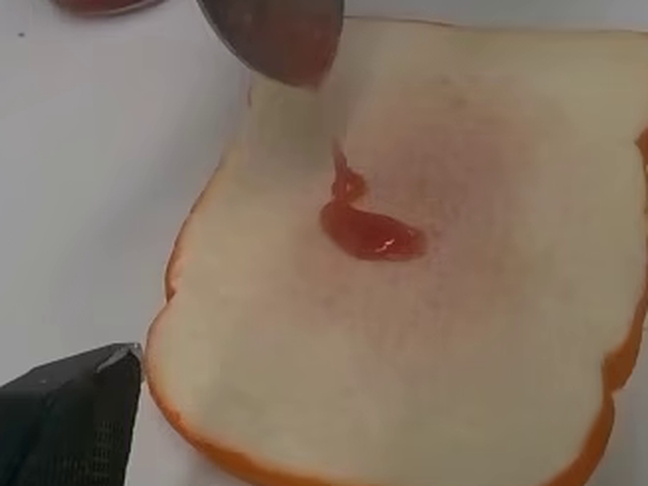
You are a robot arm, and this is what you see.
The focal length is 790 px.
(1) What distance is the spot at [589, 437] from the camera at in inches? Digits only.
Solution: 5.2
(2) What distance is the spot at [270, 215] from the camera at in inches? Digits only.
Solution: 7.0
(3) What distance is the spot at [187, 397] from the camera at in inches? Digits only.
Solution: 5.9
